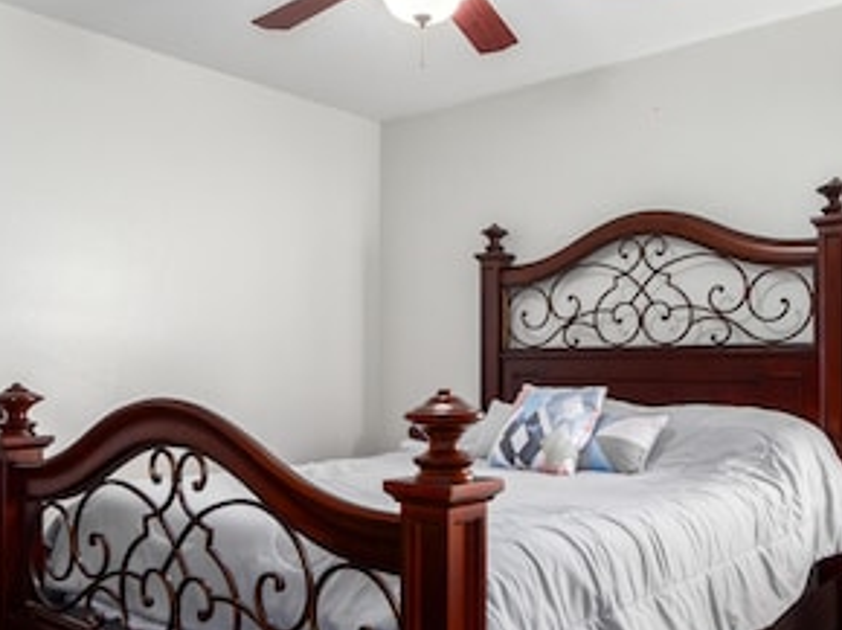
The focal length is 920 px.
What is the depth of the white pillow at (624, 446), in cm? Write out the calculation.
Endpoints: (579, 469), (668, 415)
Physical span ≈ 36.9 cm
Span in pixels = √((668 - 579)² + (469 - 415)²) = 104 px
Depth = focal length × physical span / span in pixels = 920 × 36.9 / 104 = 326.4 cm
